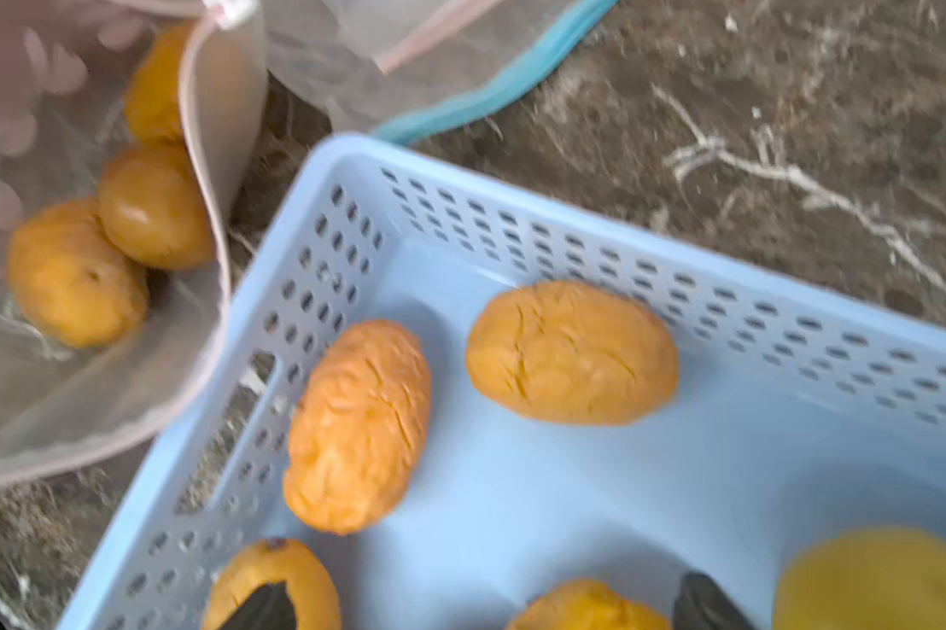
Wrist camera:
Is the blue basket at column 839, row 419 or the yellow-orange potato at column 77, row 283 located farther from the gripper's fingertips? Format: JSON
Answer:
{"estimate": "yellow-orange potato"}
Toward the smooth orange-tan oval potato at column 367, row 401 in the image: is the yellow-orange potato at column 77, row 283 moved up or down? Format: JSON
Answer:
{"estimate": "down"}
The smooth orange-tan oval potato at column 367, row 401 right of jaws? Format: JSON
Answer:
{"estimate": false}
